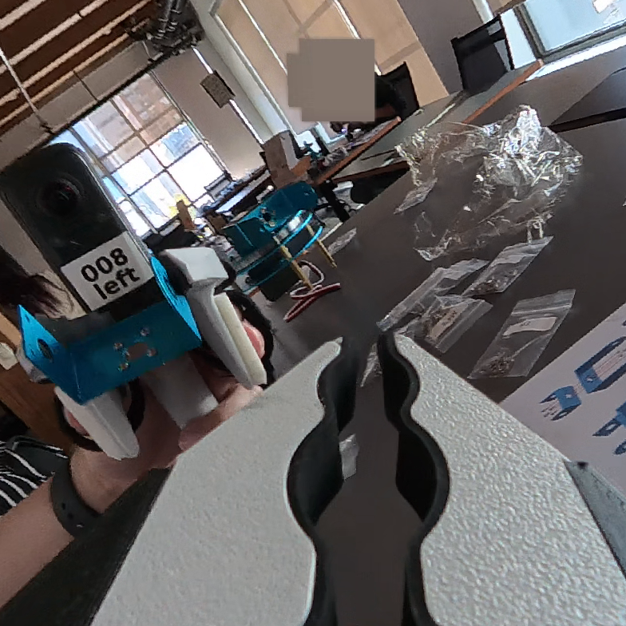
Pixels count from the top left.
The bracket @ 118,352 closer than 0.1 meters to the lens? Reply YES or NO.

NO.

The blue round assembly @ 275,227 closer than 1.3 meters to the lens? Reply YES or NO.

YES.

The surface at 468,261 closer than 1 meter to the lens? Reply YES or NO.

YES.

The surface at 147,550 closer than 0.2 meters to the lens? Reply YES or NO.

YES.

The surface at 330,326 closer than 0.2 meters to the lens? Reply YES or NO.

NO.

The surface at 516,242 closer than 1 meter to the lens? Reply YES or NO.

YES.

